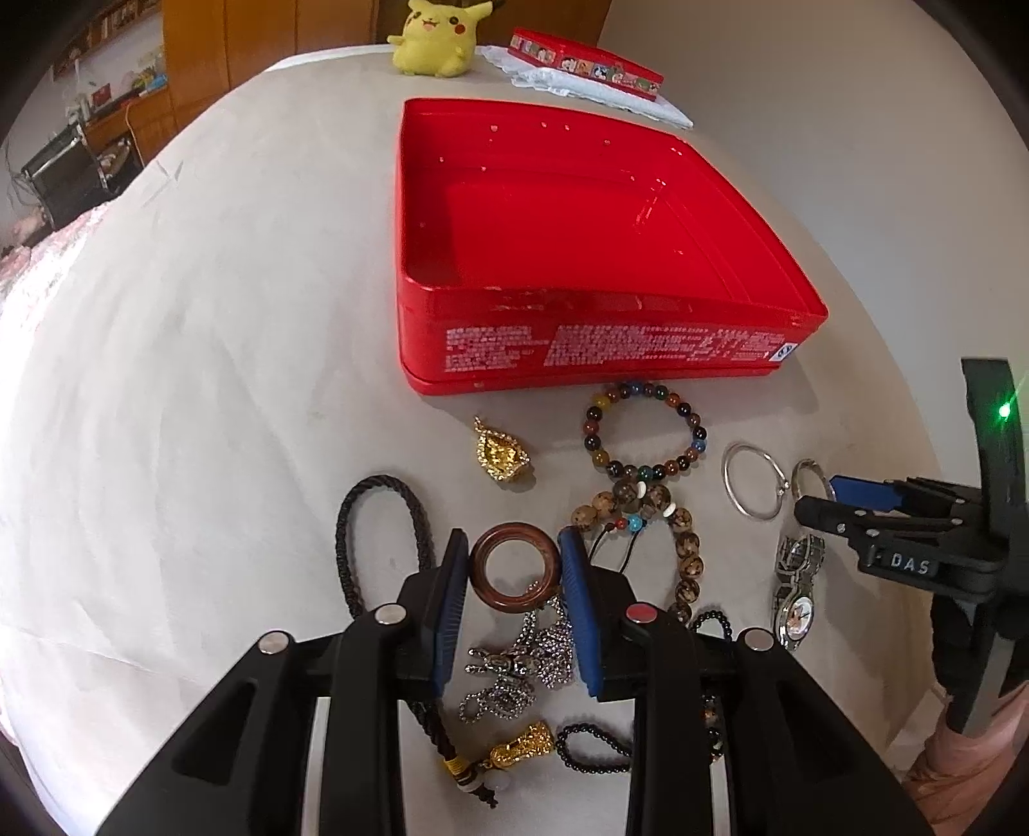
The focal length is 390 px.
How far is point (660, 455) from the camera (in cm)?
18.9
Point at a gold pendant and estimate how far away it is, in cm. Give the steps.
Pixel: (500, 450)
Edges: (475, 443), (531, 473)
Size in pixels = sqrt((531 - 475)^2 + (473 - 443)^2) = 64 px
Physical size ≈ 2.8 cm
Depth = focal length * physical size / size in pixels = 390 * 2.8 / 64 = 17.1 cm
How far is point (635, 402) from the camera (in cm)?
20.1
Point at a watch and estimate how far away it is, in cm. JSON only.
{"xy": [796, 591], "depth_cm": 15.6}
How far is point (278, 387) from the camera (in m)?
0.16
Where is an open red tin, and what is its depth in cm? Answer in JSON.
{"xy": [579, 256], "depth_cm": 24.4}
